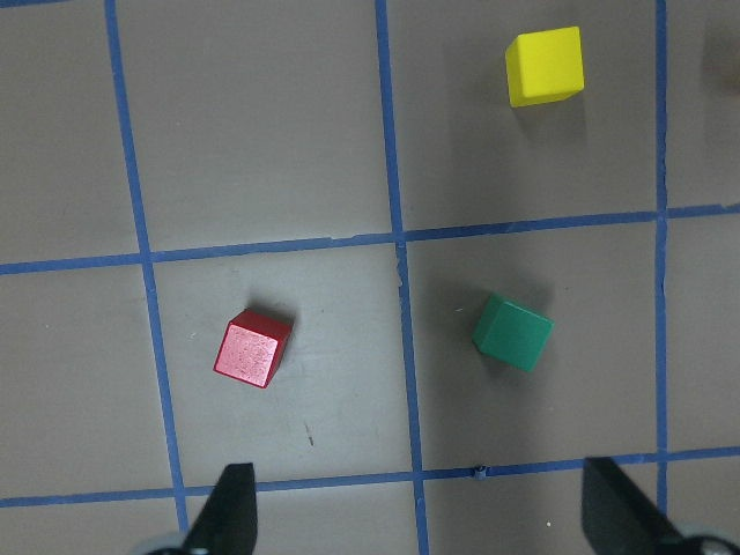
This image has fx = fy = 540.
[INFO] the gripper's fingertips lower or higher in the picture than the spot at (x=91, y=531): higher
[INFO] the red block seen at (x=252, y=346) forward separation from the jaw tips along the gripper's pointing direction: 30 cm
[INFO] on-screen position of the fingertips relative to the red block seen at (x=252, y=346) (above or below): below
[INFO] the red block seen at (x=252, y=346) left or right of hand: left
